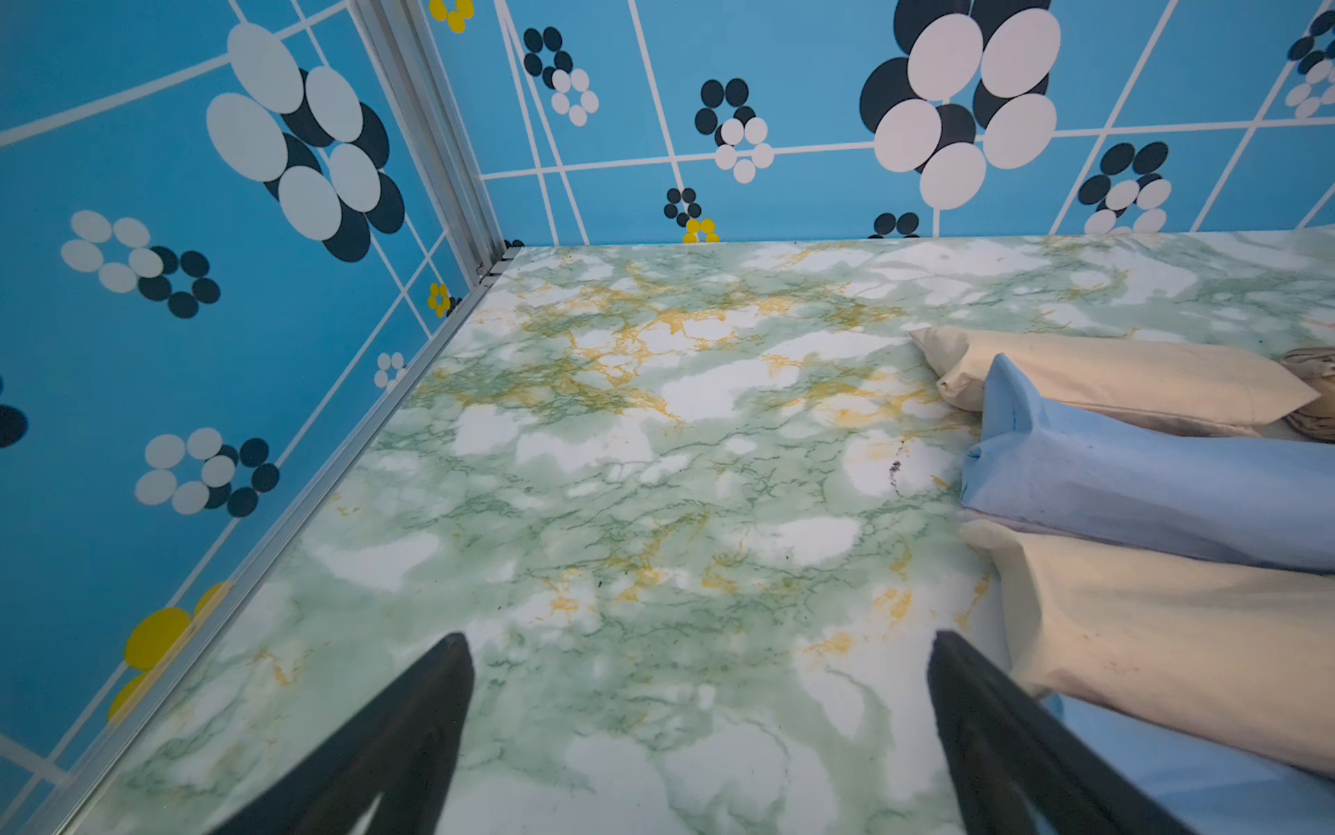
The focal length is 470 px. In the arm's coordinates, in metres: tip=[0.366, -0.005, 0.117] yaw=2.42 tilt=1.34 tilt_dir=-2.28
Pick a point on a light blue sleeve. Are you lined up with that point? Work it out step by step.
Light blue sleeve: pixel (1231, 499)
Spot straight below the gripper: (708, 795)
Error right in the image ≈ 0.204 m
Error up in the image ≈ 0.070 m
Image right, in the arm's axes = (cos(yaw), sin(yaw)) = (cos(2.42), sin(2.42)) = (-0.751, 0.661)
Image up, in the arm's axes = (-sin(yaw), cos(yaw)) = (-0.661, -0.751)
Move = error right × image right + error up × image up = 0.204 × (-0.751, 0.661) + 0.070 × (-0.661, -0.751) = (-0.199, 0.082) m
New position = tip + move = (0.366, -0.005) + (-0.199, 0.082) = (0.167, 0.077) m
Length of the move = √((-0.199)² + 0.082²) = 0.215 m
Lined up (within 0.02 m)? 0.215 ≥ 0.02, so no
